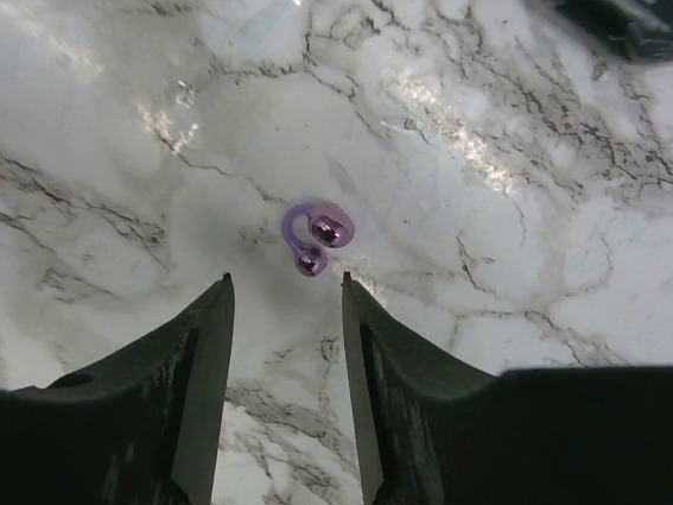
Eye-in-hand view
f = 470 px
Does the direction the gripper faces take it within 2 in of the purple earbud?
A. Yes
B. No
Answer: A.
